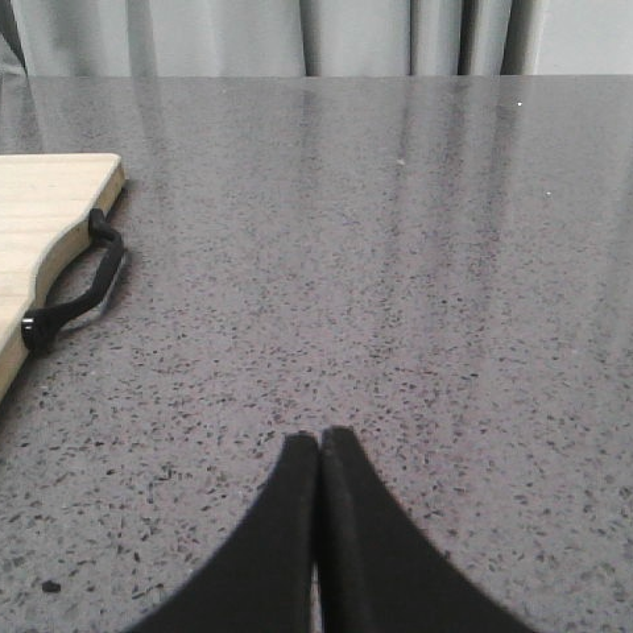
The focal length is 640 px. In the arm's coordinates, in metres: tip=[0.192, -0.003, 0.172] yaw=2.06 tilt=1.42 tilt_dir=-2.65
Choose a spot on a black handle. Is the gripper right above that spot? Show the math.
Black handle: at (41, 323)
Where the gripper would land: below the picture
Error right in the picture ≈ -0.109 m
Error up in the picture ≈ 0.128 m
Picture right, in the arm's axes = (cos(yaw), sin(yaw)) = (cos(2.06), sin(2.06)) = (-0.470, 0.883)
Picture up, in the arm's axes = (-sin(yaw), cos(yaw)) = (-0.883, -0.470)
Move = error right * picture right + error up * picture up = -0.109 * (-0.470, 0.883) + 0.128 * (-0.883, -0.470) = (-0.062, -0.156) m
Target = tip + move = (0.192, -0.003) + (-0.062, -0.156) = (0.130, -0.159) m
Distance to move = sqrt((-0.062)^2 + (-0.156)^2) = 0.168 m
Lined up (within 0.02 m)? 0.168 >= 0.02, so no
